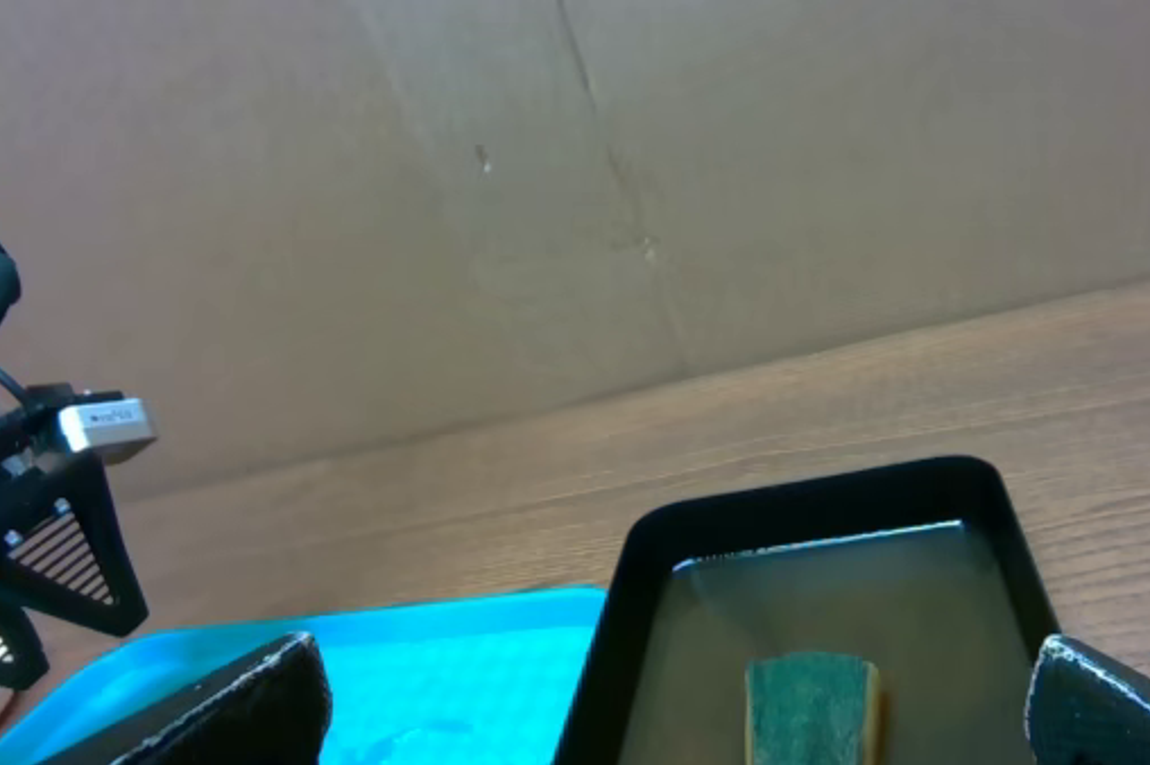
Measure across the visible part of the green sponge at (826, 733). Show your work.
Actual size ≈ 4.7 cm
Opposite edges: (745, 733), (877, 733)
Size in pixels = 877 − 745 = 132 px
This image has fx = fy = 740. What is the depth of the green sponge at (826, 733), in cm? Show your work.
Depth = focal length × actual size ÷ size in pixels = 740 × 4.7 ÷ 132 = 26.3 cm
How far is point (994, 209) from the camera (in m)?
0.551
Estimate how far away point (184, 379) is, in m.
0.744
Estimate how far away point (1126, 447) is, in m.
0.389
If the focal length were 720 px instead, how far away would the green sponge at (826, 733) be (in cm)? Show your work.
Depth = focal length × actual size ÷ size in pixels = 720 × 4.7 ÷ 132 = 25.6 cm
